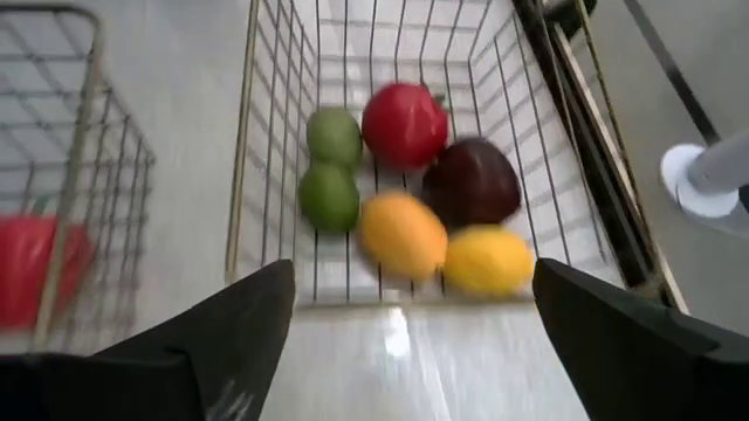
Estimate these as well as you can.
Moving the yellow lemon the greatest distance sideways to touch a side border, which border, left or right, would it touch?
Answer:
Left
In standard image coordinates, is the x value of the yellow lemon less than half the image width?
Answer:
No
